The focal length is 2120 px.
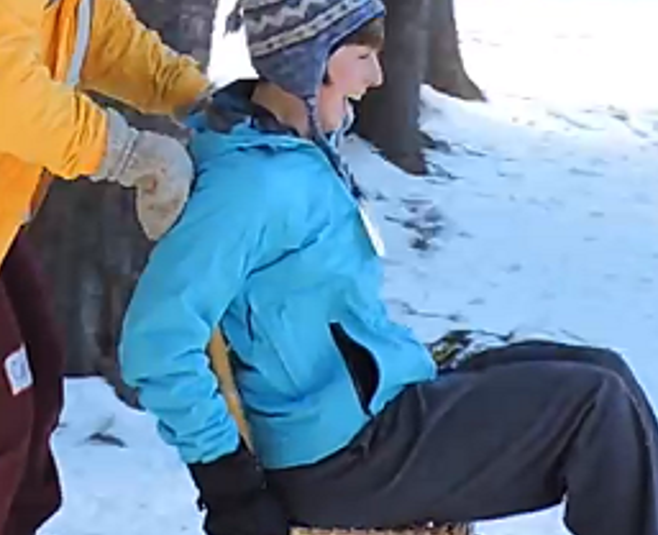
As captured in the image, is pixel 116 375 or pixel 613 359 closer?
pixel 613 359

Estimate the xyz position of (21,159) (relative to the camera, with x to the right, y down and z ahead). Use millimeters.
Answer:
(-527, -184, 3609)

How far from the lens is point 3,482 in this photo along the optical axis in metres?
3.69

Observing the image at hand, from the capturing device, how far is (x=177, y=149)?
354 cm

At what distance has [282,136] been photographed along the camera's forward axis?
3655 mm

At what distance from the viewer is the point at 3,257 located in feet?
12.4

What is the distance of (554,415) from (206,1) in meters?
2.70

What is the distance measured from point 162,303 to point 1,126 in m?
0.40

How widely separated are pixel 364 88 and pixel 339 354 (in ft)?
1.56

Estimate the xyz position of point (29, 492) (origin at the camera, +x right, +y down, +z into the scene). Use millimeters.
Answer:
(-590, 444, 4161)

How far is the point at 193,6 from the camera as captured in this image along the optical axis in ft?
19.8

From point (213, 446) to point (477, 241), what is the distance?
625 centimetres

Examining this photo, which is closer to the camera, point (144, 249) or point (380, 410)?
point (380, 410)

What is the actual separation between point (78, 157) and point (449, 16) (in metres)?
11.0

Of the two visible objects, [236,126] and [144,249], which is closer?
[236,126]

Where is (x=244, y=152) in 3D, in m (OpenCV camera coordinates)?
(-0.14, -0.20, 3.61)

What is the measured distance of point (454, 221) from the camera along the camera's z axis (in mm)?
10070

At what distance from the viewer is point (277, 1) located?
3.67 meters

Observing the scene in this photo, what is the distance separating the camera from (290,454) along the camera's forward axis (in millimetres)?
3711

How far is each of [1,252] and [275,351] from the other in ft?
1.67

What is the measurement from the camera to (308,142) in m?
3.70
